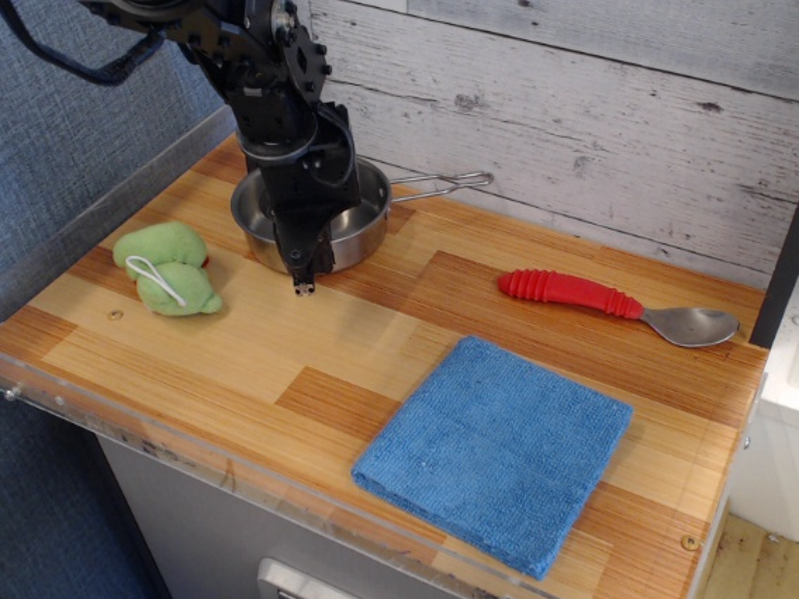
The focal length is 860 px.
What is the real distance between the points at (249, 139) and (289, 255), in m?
0.060
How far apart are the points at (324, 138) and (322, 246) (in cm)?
7.1
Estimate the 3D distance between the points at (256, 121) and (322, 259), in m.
0.109
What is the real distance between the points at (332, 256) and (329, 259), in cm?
0.2
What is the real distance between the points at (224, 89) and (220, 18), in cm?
7.4
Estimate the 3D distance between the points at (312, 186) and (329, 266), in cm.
6.3
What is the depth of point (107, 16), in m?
0.313
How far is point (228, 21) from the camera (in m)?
0.321
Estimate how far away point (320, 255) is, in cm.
47.4
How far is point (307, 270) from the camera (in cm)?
44.5
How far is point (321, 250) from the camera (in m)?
0.471
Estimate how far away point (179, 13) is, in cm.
28.5
